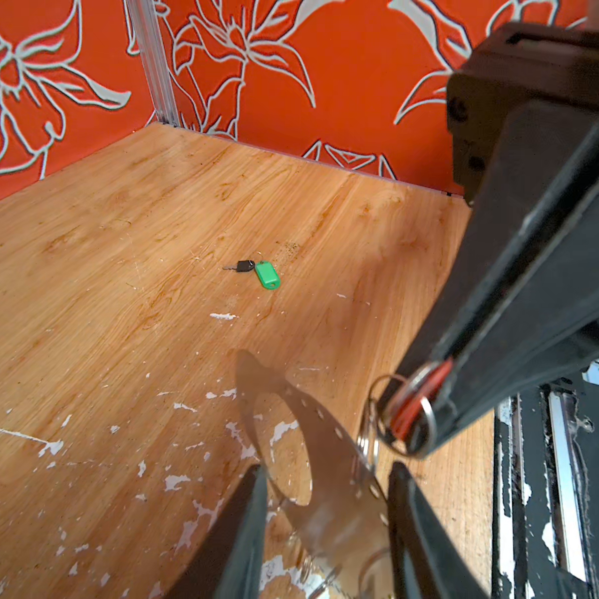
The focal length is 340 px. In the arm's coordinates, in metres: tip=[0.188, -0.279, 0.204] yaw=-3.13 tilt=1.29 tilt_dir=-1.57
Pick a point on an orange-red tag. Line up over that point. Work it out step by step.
Orange-red tag: at (408, 410)
Spot straight below the gripper: (311, 592)
Gap right in the picture ≈ 0.018 m
Gap up in the picture ≈ 0.002 m
Picture right, in the arm's axes = (cos(yaw), sin(yaw)) = (cos(-3.13), sin(-3.13)) = (-1.000, -0.012)
Picture up, in the arm's axes = (-sin(yaw), cos(yaw)) = (0.012, -1.000)
Move = gap right × picture right + gap up × picture up = 0.018 × (-1.000, -0.012) + 0.002 × (0.012, -1.000) = (-0.018, -0.002) m
Target = tip + move = (0.188, -0.279) + (-0.018, -0.002) = (0.170, -0.281) m
Length of the move = √((-0.018)² + (-0.002)²) = 0.018 m
Already lined up (within 0.02 m)? 0.018 < 0.02, so yes
